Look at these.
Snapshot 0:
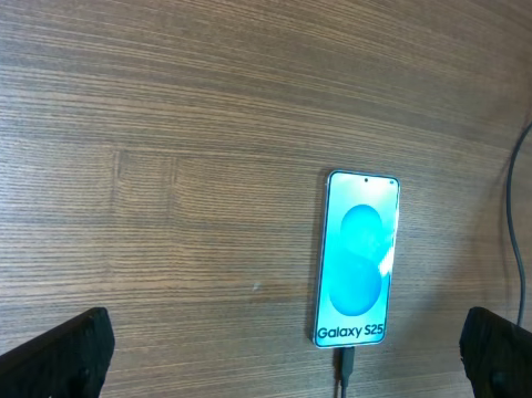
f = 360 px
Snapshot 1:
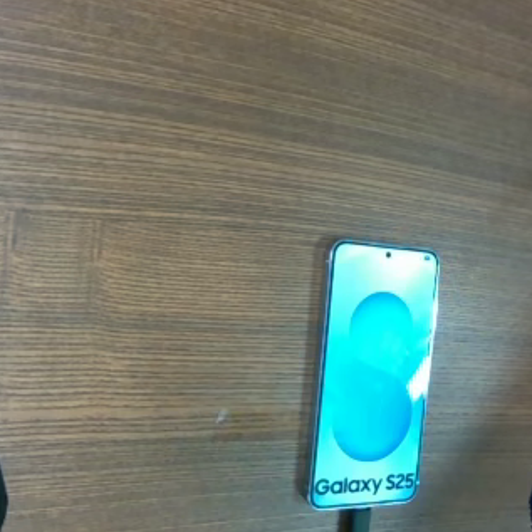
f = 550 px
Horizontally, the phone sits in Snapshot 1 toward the right.
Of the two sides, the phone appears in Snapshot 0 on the right.
